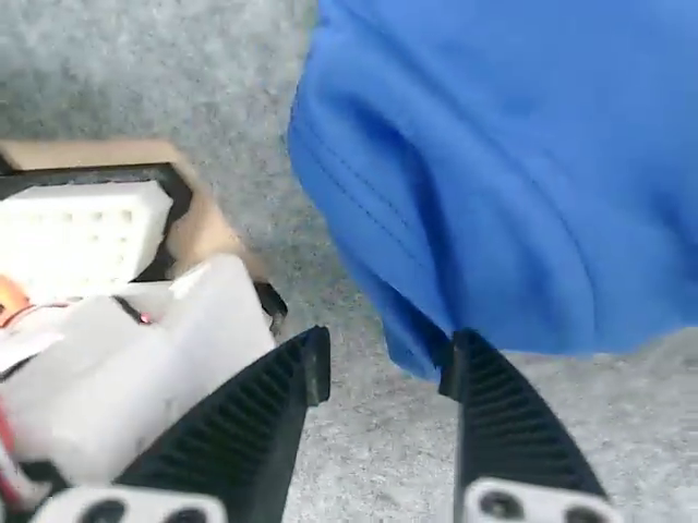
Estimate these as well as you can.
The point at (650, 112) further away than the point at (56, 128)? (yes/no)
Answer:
no
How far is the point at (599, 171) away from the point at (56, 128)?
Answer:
around 172 mm
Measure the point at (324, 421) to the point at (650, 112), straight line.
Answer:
around 161 mm
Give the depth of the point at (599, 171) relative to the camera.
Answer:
around 144 mm
